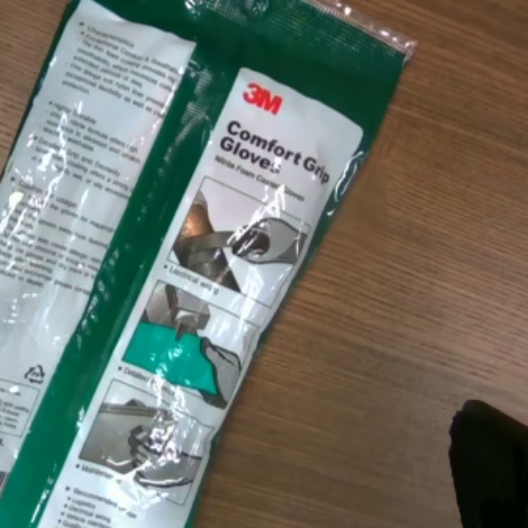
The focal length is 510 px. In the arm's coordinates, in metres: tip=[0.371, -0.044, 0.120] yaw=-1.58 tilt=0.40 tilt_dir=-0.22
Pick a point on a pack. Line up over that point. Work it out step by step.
Pack: at (221, 75)
Where the gripper would land: (163, 314)
Offset right in the picture ≈ 0.023 m
Offset up in the picture ≈ 0.099 m
Picture right, in the arm's axes = (cos(yaw), sin(yaw)) = (cos(-1.58), sin(-1.58)) = (-0.009, -1.000)
Picture up, in the arm's axes = (-sin(yaw), cos(yaw)) = (1.000, -0.009)
Move = offset right × picture right + offset up × picture up = 0.023 × (-0.009, -1.000) + 0.099 × (1.000, -0.009) = (0.099, -0.024) m
Target = tip + move = (0.371, -0.044) + (0.099, -0.024) = (0.470, -0.068) m
Distance to move = √(0.099² + (-0.024)²) = 0.102 m
Lined up already (within 0.02 m)? 0.102 ≥ 0.02, so no
